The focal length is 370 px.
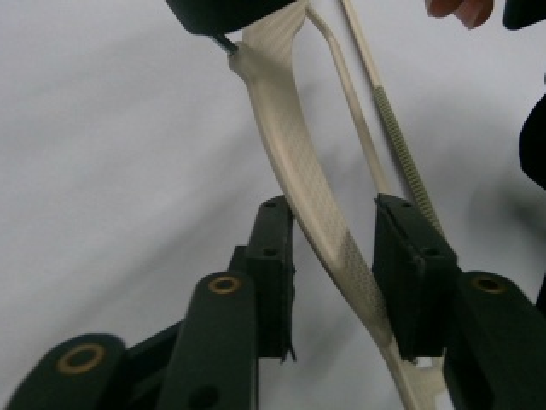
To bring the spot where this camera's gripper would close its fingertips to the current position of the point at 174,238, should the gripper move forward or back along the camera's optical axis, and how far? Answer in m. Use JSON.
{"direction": "forward", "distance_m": 0.021}

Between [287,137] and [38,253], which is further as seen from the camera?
[38,253]

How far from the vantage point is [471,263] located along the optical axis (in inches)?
6.74

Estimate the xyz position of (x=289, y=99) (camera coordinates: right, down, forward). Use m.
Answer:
(0.004, -0.024, 0.086)

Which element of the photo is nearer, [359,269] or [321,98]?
[359,269]

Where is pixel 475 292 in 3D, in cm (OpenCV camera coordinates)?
(3.7, 1.6, 6.6)

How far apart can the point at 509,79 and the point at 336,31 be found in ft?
0.510

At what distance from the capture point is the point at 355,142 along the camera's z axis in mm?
188

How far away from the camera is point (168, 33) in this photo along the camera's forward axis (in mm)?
186

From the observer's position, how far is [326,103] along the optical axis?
19.7cm

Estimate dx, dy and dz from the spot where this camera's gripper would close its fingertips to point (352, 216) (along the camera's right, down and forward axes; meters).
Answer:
(0.019, -0.003, 0.051)

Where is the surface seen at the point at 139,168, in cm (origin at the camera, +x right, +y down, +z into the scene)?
(-5.0, -1.4, 14.4)

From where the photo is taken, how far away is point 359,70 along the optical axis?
22.0cm

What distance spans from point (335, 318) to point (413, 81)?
0.562ft

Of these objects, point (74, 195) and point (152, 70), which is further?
point (152, 70)

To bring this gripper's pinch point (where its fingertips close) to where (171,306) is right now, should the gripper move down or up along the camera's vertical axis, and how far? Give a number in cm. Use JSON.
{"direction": "down", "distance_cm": 2.5}

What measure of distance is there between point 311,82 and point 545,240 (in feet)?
0.519

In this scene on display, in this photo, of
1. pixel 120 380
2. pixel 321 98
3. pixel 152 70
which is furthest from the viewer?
pixel 321 98

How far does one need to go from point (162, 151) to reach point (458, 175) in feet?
0.514

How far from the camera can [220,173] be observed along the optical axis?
154 mm

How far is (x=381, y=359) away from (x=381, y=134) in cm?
11.6

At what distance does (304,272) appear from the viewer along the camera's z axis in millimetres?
143

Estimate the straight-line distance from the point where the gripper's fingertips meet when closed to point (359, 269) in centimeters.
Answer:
2.6

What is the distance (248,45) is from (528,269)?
0.183m

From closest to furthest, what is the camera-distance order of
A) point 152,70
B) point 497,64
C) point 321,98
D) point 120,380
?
point 120,380
point 152,70
point 321,98
point 497,64

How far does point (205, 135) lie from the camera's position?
16.1 centimetres

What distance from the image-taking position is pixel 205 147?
158 millimetres
